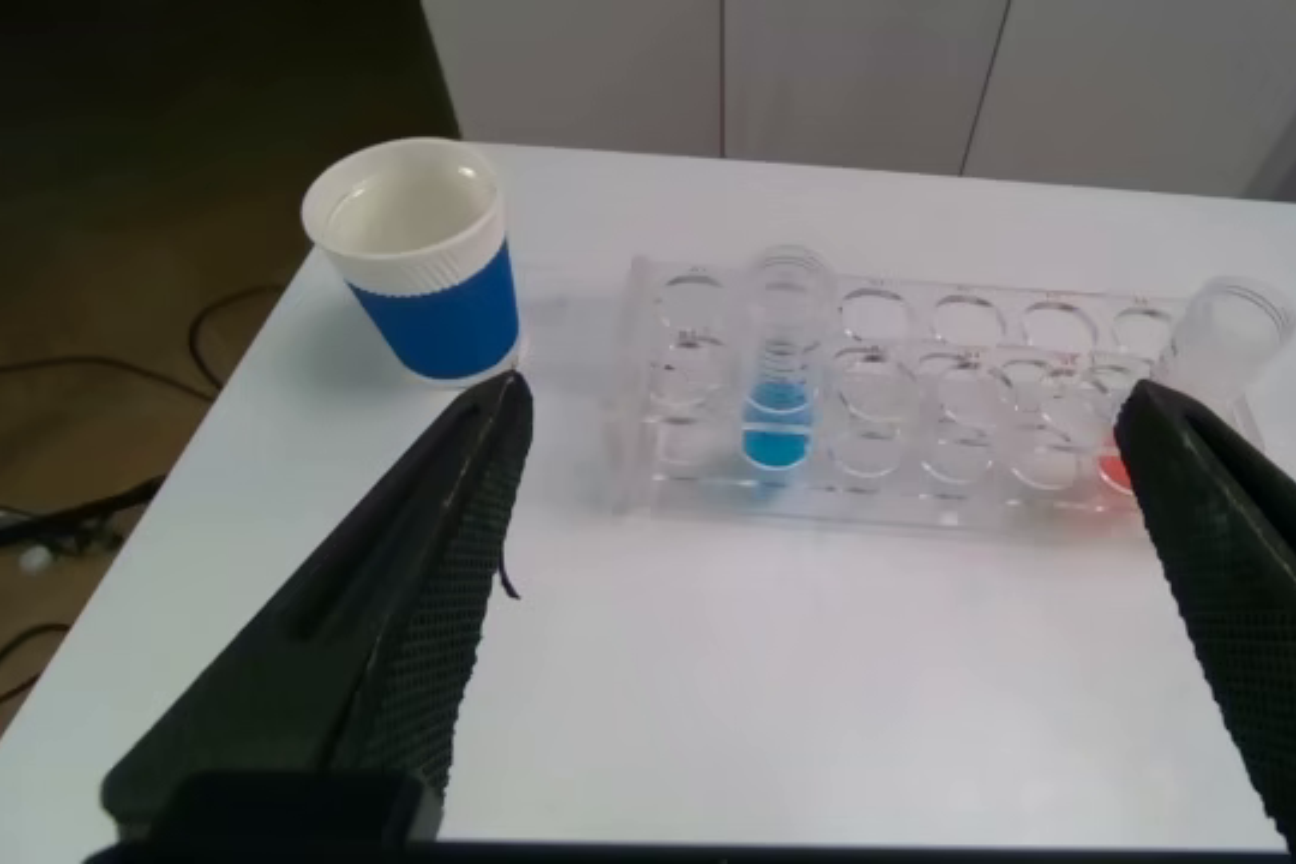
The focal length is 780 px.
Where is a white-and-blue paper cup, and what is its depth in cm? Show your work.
Position in the image: (406, 202)
Opposite edges: (356, 294), (502, 229)
Size in pixels = sqrt((502 - 356)**2 + (294 - 229)**2) = 160 px
True size ~ 6.5 cm
Distance = focal length * true size / size in pixels = 780 * 6.5 / 160 = 31.7 cm
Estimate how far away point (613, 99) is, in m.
1.138
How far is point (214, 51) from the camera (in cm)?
195.7
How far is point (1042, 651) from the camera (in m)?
0.298
